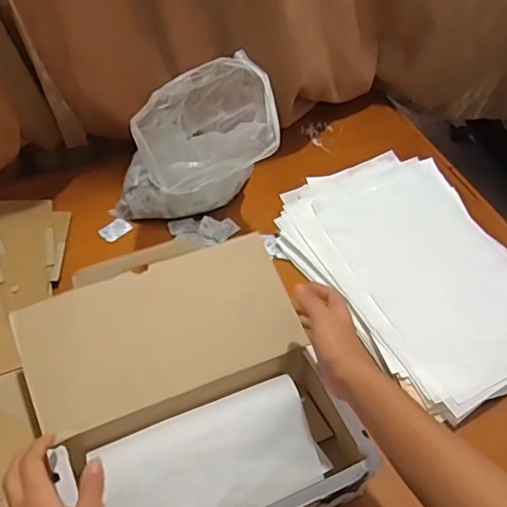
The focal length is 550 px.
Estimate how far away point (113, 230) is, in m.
0.780
